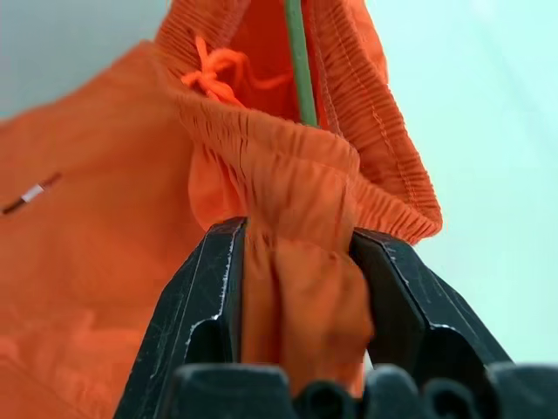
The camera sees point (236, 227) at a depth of 3.2 inches.
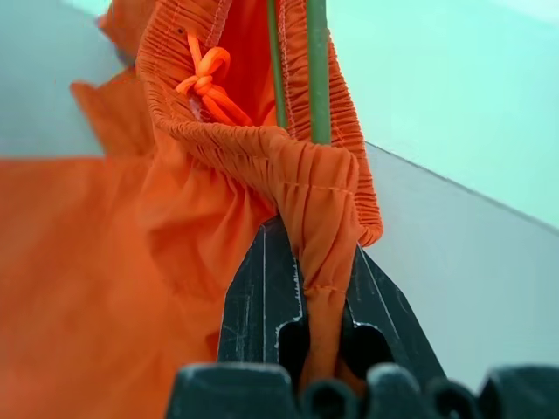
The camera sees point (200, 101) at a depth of 5.7 inches.
